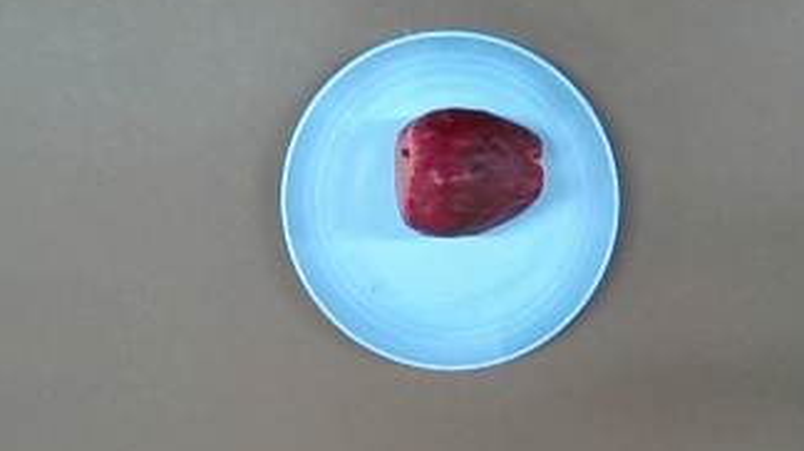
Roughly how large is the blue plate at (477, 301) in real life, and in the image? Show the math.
Actual span ≈ 19.9 cm
Opposite edges: (330, 81), (569, 319)
Span in the image = √((569 - 330)² + (319 - 81)²) = 337 px
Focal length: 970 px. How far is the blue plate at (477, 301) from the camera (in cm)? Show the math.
Distance = focal length · actual span / span in the image = 970 · 19.9 / 337 = 57.3 cm
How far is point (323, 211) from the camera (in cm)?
58.2
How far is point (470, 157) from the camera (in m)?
0.508
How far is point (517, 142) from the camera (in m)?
0.527
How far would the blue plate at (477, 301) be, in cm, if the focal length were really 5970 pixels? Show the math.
Distance = focal length · actual span / span in the image = 5970 · 19.9 / 337 = 352.5 cm
